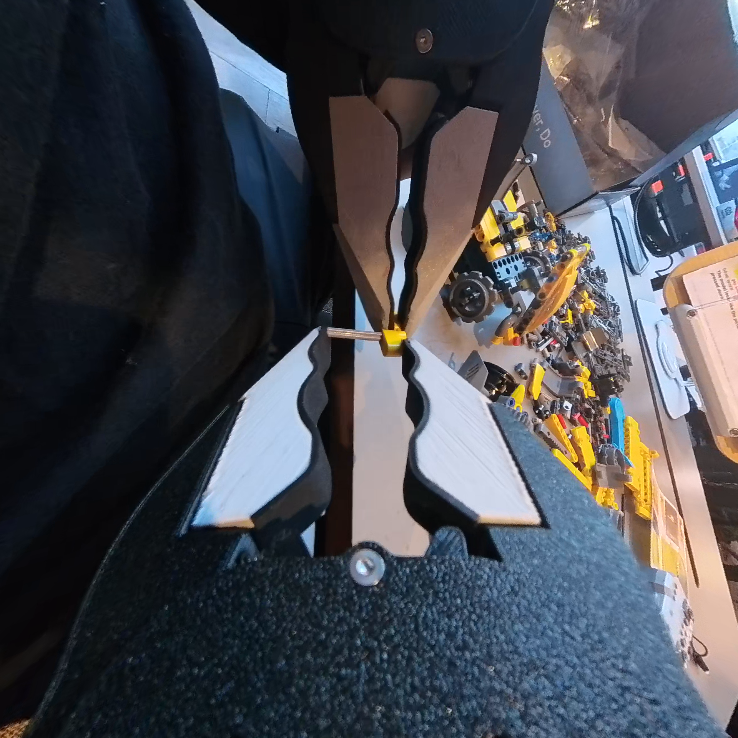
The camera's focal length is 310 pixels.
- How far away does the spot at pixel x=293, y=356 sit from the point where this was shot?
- 11.5 centimeters
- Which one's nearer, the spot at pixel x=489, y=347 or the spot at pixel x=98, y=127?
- The spot at pixel x=98, y=127
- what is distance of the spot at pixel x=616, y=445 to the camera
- 37.0 centimeters
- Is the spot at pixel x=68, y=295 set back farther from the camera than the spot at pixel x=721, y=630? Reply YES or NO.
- NO
